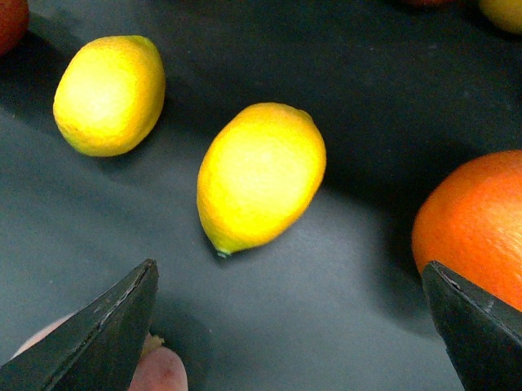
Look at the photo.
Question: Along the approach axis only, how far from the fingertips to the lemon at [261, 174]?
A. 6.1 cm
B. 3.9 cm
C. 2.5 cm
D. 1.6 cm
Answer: A.

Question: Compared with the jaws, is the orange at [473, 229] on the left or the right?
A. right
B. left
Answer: A.

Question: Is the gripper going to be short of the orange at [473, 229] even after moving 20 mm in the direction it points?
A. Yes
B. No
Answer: A.

